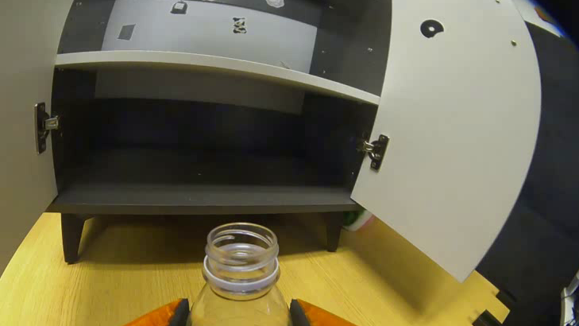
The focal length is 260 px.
<question>Where in the image can you see the pale wooden table?</question>
<answer>(106, 281)</answer>
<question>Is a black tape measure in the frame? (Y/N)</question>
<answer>N</answer>
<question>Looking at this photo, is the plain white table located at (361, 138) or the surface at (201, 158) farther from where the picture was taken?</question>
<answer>plain white table not visible</answer>
